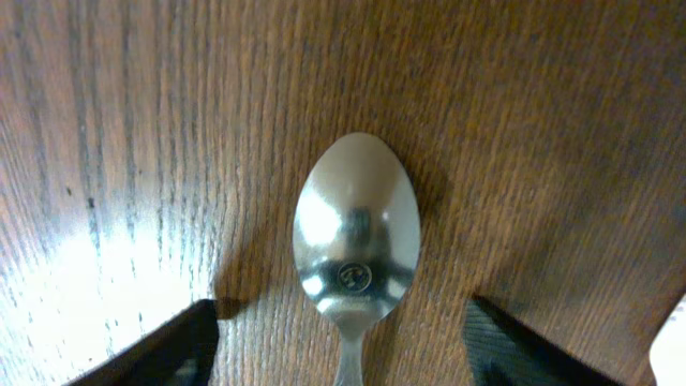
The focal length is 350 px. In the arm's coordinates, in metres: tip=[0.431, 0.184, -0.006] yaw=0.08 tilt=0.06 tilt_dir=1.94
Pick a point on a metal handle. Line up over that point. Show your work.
Metal handle: pixel (354, 354)
Spot straight below the gripper: (340, 316)
Offset right in the image ≈ 0.004 m
Offset up in the image ≈ -0.001 m
Image right, in the arm's axes = (cos(yaw), sin(yaw)) = (cos(0.08), sin(0.08)) = (0.997, 0.080)
Image up, in the arm's axes = (-sin(yaw), cos(yaw)) = (-0.080, 0.997)
Move = offset right × image right + offset up × image up = 0.004 × (0.997, 0.080) + (-0.001) × (-0.080, 0.997) = (0.004, -0.001) m
Target = tip + move = (0.431, 0.184) + (0.004, -0.001) = (0.435, 0.183) m
Distance to move = √(0.004² + (-0.001)²) = 0.004 m
Lined up to begin with (within 0.02 m)? 0.004 < 0.02, so yes
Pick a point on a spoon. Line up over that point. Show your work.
Spoon: pixel (356, 224)
Spot straight below the gripper: (340, 316)
Offset right in the image ≈ 0.004 m
Offset up in the image ≈ 0.033 m
Image right, in the arm's axes = (cos(yaw), sin(yaw)) = (cos(0.08), sin(0.08)) = (0.997, 0.080)
Image up, in the arm's axes = (-sin(yaw), cos(yaw)) = (-0.080, 0.997)
Move = offset right × image right + offset up × image up = 0.004 × (0.997, 0.080) + 0.033 × (-0.080, 0.997) = (0.001, 0.033) m
Target = tip + move = (0.431, 0.184) + (0.001, 0.033) = (0.432, 0.217) m
Distance to move = √(0.001² + 0.033²) = 0.033 m
Lined up to begin with (within 0.02 m)? 0.033 ≥ 0.02, so no
